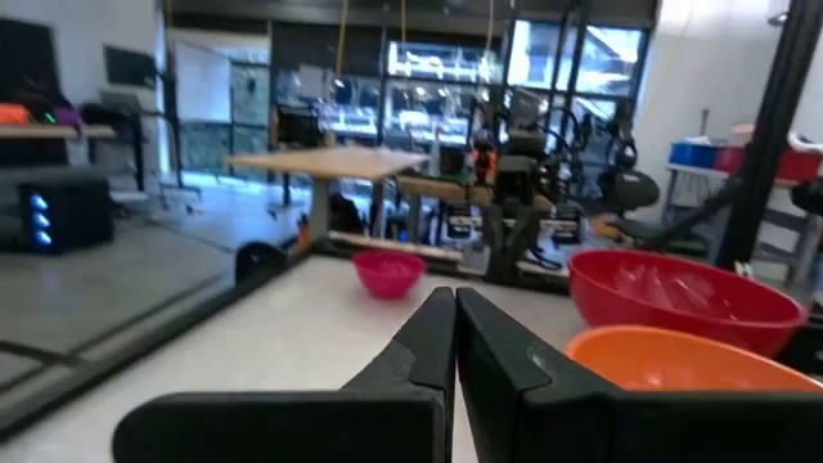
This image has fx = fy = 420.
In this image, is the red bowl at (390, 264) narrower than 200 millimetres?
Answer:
Yes.
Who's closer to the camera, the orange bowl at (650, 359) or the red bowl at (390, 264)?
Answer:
The orange bowl.
